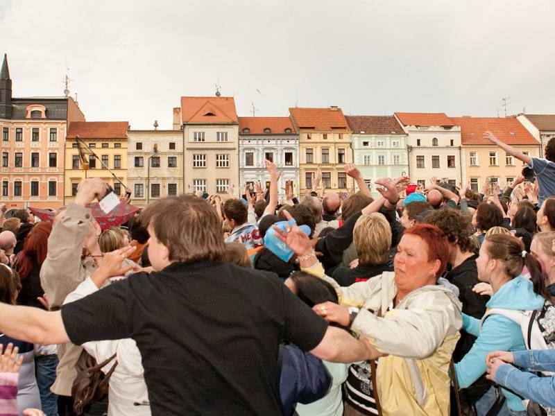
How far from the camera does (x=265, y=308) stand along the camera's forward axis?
6.30ft

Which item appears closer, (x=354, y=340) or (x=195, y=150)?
(x=354, y=340)

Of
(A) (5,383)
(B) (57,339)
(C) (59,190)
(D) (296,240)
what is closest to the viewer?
(B) (57,339)

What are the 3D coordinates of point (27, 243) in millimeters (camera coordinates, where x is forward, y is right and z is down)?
(4645, -2504, 358)

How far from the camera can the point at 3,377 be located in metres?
2.30

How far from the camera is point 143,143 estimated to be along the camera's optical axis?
157 feet

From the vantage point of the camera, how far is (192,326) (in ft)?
6.07

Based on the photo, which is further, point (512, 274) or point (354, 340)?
point (512, 274)

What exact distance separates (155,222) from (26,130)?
51929mm

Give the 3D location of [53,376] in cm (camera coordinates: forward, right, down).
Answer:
(415, -201, 150)

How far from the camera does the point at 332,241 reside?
15.1 feet

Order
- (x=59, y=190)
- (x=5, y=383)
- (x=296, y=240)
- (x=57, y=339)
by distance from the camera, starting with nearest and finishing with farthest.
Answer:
(x=57, y=339) → (x=5, y=383) → (x=296, y=240) → (x=59, y=190)

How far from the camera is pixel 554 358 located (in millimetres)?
2617

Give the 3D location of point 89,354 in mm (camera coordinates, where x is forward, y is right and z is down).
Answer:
(2932, -1186, 927)

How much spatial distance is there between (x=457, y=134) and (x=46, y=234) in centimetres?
5335

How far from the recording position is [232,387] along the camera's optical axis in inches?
73.1

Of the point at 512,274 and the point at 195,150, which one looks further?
the point at 195,150

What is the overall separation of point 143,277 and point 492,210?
4.66 meters

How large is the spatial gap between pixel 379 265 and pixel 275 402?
2181mm

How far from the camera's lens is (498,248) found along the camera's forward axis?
11.4 feet

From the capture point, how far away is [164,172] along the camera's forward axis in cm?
4844

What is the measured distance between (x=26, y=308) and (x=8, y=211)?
43.8ft

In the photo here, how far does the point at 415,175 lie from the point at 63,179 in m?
37.3
